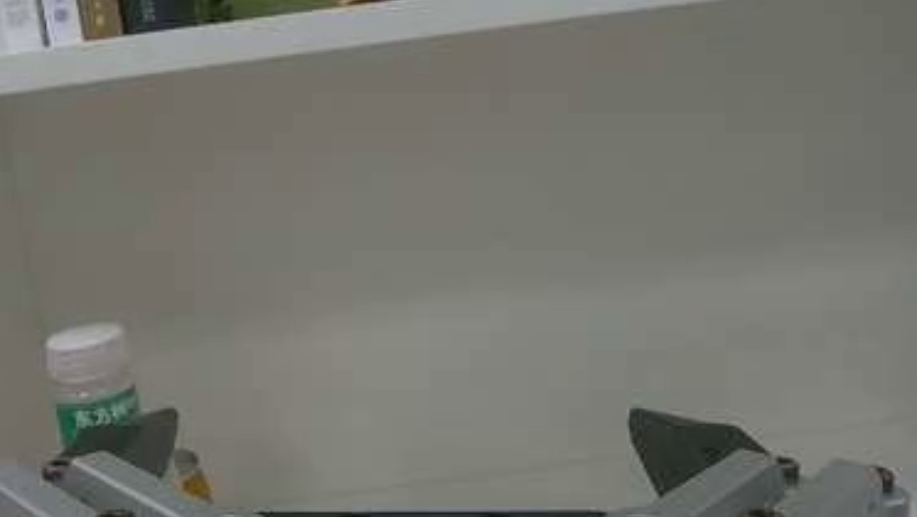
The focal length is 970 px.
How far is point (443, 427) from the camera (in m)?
0.714
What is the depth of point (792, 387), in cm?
71.1
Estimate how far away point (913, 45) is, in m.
0.669
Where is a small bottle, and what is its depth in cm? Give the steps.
Pixel: (87, 358)
Opposite edges: (56, 389), (131, 376)
Size in pixels = sqrt((131 - 56)**2 + (389 - 376)**2) = 76 px
Actual size ~ 3.7 cm
Depth = focal length * actual size / size in pixels = 970 * 3.7 / 76 = 47.2 cm
